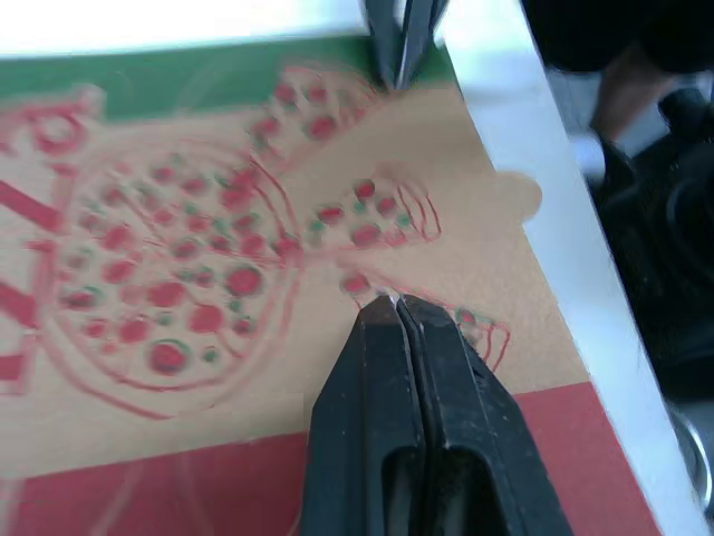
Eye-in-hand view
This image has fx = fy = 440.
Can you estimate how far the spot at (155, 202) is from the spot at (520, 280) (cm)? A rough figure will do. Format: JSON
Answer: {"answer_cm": 10}
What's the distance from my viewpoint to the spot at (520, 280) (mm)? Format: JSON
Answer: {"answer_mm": 113}
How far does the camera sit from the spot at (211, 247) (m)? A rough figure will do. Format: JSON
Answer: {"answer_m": 0.12}
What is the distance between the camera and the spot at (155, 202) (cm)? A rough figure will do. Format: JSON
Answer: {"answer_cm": 12}
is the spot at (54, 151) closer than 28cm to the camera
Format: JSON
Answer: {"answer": true}
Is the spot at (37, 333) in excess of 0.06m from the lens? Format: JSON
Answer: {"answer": true}
